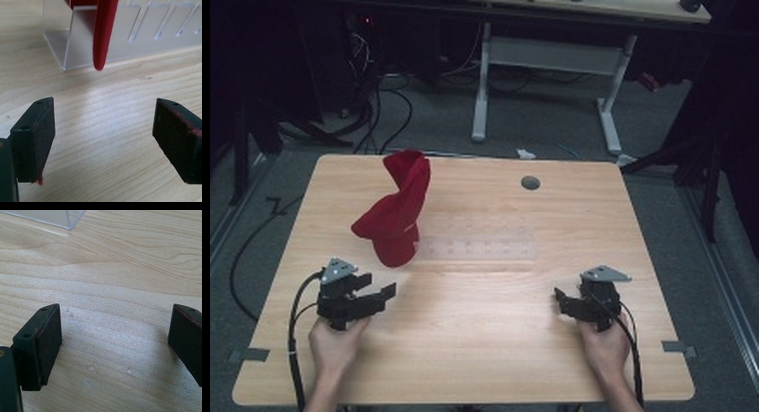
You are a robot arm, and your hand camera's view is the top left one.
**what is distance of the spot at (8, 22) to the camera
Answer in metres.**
roughly 0.201 m

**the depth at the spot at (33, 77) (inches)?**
roughly 6.6 in

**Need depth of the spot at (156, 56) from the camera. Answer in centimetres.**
roughly 24.4 cm

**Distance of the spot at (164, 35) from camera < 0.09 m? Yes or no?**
no

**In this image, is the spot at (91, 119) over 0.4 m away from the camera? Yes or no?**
no

